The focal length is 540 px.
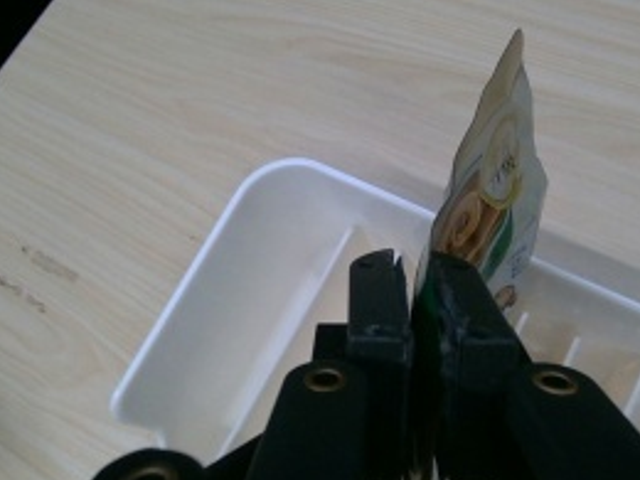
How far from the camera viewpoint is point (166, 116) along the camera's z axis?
360mm

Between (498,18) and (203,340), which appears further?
(498,18)

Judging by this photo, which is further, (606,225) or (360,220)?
(606,225)

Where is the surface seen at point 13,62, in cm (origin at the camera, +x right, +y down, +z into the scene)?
(-22.8, -13.2, 41.5)

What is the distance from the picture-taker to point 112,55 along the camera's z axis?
1.283 feet

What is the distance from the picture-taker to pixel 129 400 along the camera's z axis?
0.205 metres

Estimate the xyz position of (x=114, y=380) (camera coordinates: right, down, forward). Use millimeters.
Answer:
(-115, 79, 306)

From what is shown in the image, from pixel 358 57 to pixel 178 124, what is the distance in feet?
0.405

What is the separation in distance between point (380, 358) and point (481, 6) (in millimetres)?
313

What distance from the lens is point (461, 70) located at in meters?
0.317

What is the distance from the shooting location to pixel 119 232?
33.8cm

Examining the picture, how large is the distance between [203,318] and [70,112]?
235 mm

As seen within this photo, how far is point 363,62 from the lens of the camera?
33.6 centimetres

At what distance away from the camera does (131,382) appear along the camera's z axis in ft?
0.669

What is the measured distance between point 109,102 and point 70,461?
0.230 m

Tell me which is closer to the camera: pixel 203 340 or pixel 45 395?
pixel 203 340

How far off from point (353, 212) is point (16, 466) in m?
0.243

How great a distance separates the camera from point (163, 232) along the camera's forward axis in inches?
13.01

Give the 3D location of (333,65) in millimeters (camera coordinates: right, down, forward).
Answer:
(9, -110, 341)

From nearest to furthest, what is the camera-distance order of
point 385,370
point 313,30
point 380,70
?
1. point 385,370
2. point 380,70
3. point 313,30

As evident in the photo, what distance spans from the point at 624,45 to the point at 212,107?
25.0 centimetres

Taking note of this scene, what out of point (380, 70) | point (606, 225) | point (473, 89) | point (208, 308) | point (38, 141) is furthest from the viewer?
point (38, 141)

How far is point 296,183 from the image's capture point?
22.3cm
